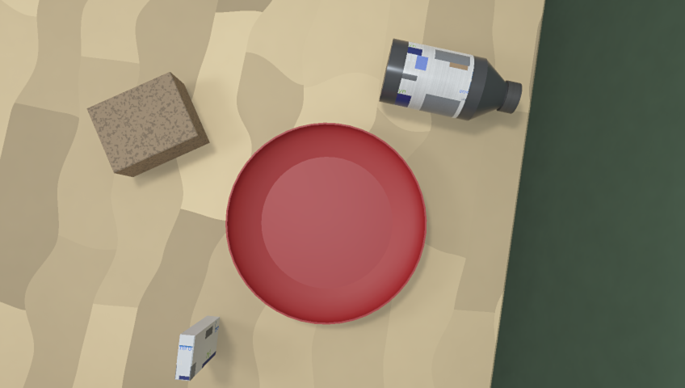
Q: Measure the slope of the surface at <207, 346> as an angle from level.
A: About 90 deg
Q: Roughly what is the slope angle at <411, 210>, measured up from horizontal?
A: About 34 deg
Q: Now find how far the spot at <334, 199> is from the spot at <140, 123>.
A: About 20 centimeters
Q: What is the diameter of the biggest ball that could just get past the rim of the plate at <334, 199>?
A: About 19 centimeters
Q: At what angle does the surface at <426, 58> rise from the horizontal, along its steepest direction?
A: About 16 deg
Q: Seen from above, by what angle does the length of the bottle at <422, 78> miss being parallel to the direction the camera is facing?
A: About 76 deg
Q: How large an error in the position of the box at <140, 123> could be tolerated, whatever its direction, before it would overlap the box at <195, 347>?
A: About 16 centimeters
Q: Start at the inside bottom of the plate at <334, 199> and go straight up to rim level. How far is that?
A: About 2 centimeters
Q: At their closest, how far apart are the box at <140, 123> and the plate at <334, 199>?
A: About 5 centimeters
